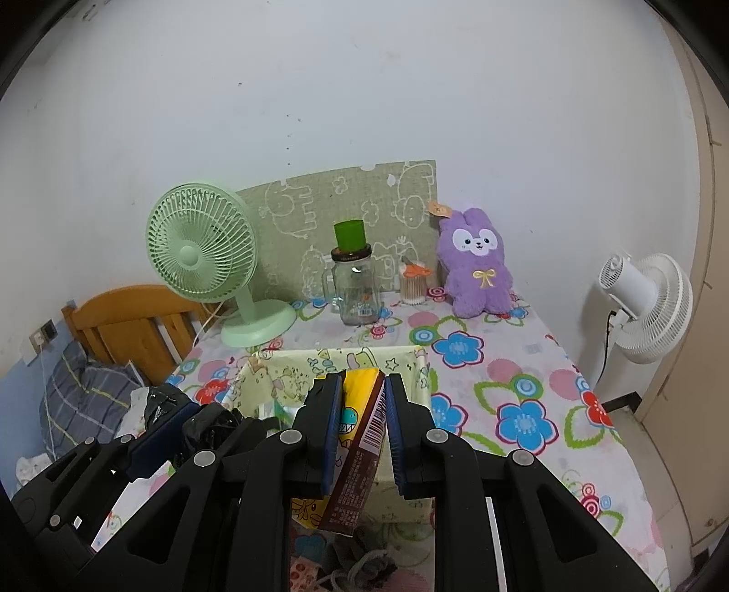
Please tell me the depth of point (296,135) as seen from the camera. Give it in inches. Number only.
19.1
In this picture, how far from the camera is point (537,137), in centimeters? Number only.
44.1
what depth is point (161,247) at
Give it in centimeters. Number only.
37.3
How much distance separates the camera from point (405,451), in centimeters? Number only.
7.3
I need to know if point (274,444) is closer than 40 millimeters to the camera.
No.
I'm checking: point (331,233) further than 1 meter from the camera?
No.
